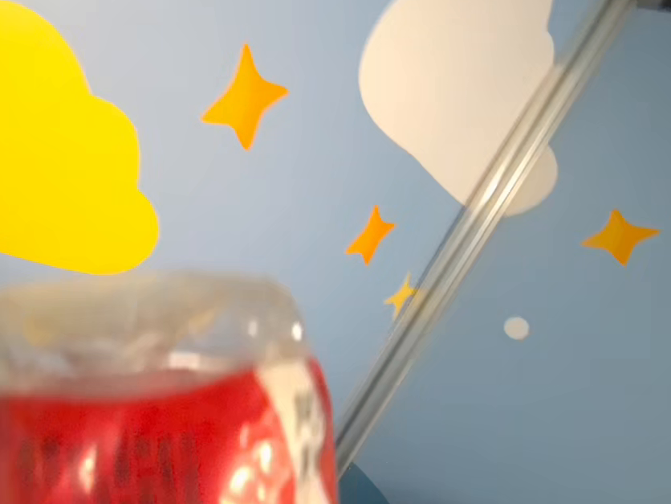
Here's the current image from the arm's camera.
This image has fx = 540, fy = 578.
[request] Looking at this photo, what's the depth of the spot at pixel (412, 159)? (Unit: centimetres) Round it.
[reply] 61
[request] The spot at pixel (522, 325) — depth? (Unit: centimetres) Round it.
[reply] 75
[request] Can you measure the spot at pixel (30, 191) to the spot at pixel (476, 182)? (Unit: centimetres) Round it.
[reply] 57
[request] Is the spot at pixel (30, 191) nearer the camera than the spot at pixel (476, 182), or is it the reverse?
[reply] spot at pixel (30, 191)
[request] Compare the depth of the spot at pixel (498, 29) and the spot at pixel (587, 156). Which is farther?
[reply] spot at pixel (587, 156)
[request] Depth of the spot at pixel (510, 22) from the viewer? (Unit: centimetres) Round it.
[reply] 62
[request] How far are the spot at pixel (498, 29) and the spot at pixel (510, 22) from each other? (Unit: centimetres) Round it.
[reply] 2
